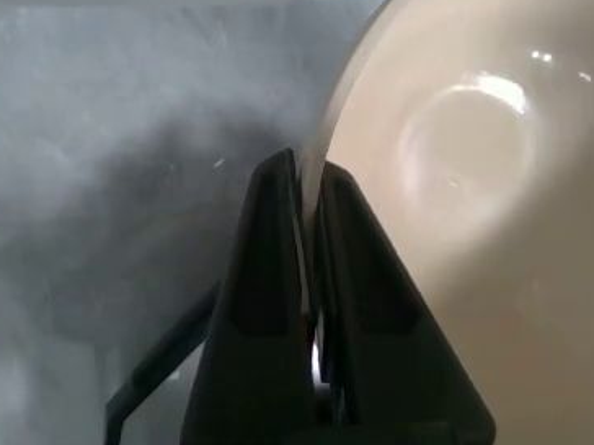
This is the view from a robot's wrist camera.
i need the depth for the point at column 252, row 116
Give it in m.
0.632
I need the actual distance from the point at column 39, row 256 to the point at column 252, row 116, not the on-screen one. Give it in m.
0.298
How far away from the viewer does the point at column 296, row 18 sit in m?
0.621
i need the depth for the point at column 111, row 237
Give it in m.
0.618
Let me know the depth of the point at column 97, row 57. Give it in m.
0.570
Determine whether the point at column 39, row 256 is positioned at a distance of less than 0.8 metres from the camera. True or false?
True
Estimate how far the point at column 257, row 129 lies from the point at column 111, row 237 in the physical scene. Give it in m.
0.216
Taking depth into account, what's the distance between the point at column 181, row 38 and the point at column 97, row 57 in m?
0.097
